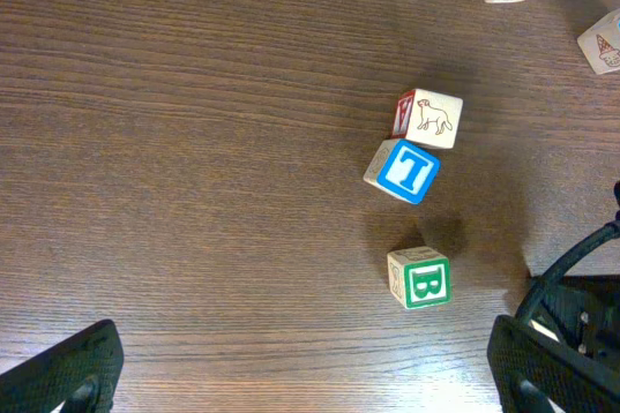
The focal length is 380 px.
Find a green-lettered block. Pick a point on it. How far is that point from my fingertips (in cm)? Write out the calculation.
Where the fingertips would meet: at (305, 338), depth ~ 9.5 cm
Green-lettered block: at (418, 264), depth ~ 23.2 cm
Forward = object depth - fingertip depth = 23.2 - 9.5 = 13.7 cm
Right of the fingertips ~ 6.9 cm
Down from the fingertips ~ 0.3 cm
Straight-line distance = sqrt(forward**2 + right**2 + down**2) = sqrt(13.7**2 + 6.9**2 + 0.3**2) = 15.3 cm
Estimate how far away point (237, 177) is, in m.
0.243
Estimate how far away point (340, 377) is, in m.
0.269
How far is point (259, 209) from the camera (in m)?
0.247
